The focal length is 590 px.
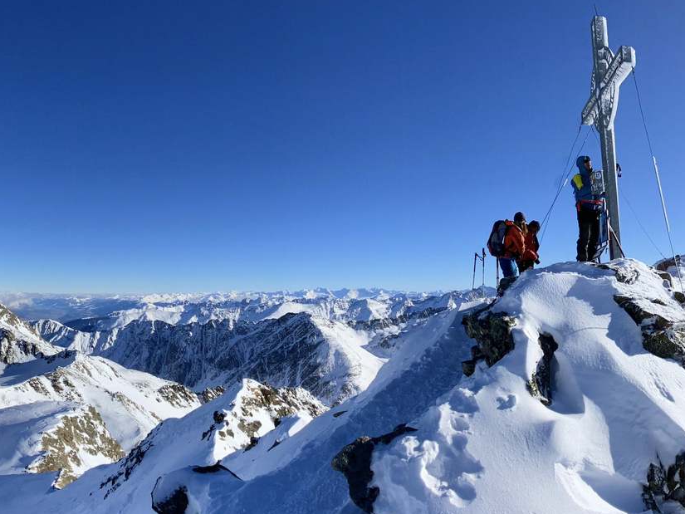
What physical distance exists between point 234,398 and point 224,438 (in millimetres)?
6465

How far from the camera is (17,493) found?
5704cm

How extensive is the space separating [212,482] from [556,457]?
701 centimetres

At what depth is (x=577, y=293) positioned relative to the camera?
530 inches

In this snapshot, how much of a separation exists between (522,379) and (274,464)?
591 cm

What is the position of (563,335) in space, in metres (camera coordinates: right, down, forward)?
(4.91, 1.80, 12.01)

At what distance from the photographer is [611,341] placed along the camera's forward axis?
11796 mm

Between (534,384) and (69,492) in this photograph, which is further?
(69,492)

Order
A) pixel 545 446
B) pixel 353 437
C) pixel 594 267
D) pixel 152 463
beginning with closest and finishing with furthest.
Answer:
pixel 545 446 → pixel 353 437 → pixel 594 267 → pixel 152 463

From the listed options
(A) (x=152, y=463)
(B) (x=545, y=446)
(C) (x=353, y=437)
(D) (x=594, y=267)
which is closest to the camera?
(B) (x=545, y=446)

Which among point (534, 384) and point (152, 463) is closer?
point (534, 384)

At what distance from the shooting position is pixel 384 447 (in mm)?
9884

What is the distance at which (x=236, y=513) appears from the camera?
37.0 feet

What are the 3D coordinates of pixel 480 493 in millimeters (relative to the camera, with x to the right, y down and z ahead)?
(2246, 3833, 8909)

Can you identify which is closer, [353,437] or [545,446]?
[545,446]

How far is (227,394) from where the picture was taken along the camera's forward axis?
1926 inches

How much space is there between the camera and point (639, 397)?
1032 cm

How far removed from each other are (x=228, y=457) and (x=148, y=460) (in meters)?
16.9

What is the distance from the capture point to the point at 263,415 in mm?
48946

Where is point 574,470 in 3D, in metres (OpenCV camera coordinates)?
(4.12, 3.86, 9.46)

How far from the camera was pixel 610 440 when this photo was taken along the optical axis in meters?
10.0

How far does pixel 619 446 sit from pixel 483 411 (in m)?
2.78

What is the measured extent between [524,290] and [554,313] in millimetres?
1063
